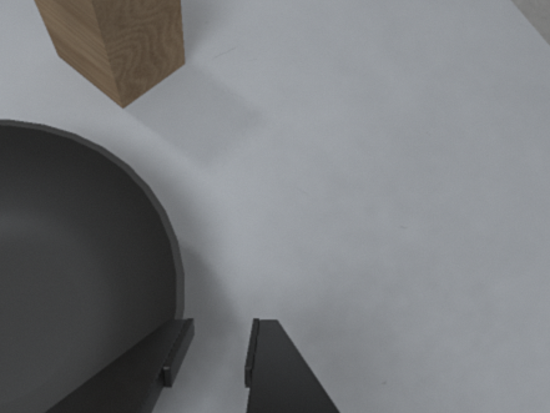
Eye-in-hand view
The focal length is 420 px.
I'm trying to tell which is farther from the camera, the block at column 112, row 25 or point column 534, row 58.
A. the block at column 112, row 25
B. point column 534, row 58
B
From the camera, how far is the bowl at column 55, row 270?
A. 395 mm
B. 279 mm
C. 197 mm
C
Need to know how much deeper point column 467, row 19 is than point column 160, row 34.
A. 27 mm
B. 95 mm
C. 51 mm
B
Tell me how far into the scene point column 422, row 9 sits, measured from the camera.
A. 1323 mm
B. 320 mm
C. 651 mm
B
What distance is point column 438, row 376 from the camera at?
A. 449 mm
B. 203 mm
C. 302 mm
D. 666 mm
B
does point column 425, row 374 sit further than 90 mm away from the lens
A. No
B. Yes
B
